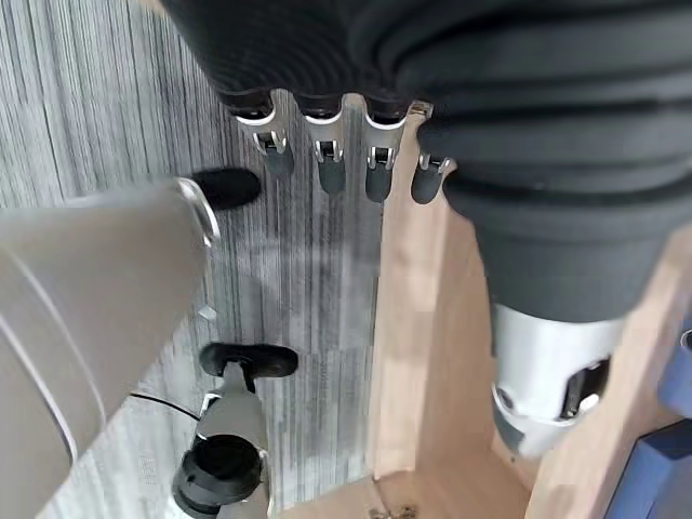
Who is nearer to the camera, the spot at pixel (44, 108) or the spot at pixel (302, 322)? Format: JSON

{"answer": "spot at pixel (44, 108)"}

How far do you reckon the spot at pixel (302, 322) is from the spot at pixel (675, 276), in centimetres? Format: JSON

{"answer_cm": 55.4}

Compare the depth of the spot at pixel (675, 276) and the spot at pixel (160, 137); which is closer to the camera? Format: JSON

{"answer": "spot at pixel (675, 276)"}

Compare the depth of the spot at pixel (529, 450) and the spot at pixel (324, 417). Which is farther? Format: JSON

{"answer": "spot at pixel (324, 417)"}

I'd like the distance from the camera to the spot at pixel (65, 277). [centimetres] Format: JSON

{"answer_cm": 15.7}

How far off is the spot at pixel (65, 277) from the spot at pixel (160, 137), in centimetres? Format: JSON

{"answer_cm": 45.1}

